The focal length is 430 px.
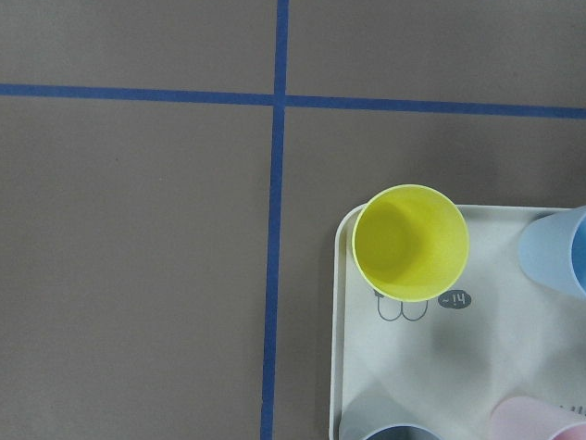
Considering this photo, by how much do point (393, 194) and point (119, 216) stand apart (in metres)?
0.222

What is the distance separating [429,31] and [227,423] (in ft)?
1.226

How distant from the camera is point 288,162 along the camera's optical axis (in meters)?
0.365

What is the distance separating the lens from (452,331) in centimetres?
35.9

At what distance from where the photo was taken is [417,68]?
0.373m

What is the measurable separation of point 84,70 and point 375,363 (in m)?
0.346

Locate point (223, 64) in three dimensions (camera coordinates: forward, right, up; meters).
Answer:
(0.368, -0.059, 0.133)

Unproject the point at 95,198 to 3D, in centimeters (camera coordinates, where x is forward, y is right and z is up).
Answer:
(35.8, -16.4, 1.8)

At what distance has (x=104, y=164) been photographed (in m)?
0.360

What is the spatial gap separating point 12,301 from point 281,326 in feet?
0.726

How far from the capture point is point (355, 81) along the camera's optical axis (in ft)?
1.217

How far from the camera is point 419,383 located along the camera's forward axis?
0.355 m

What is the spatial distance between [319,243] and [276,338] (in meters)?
0.087

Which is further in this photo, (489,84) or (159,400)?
(489,84)

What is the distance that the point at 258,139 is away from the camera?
36.5 centimetres

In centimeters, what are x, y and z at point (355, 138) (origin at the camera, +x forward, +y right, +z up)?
(36.8, 5.4, 7.0)

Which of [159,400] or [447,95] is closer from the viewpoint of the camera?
[159,400]

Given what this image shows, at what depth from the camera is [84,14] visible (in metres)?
0.367

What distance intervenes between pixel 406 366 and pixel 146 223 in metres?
0.246

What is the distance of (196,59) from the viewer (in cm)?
36.7
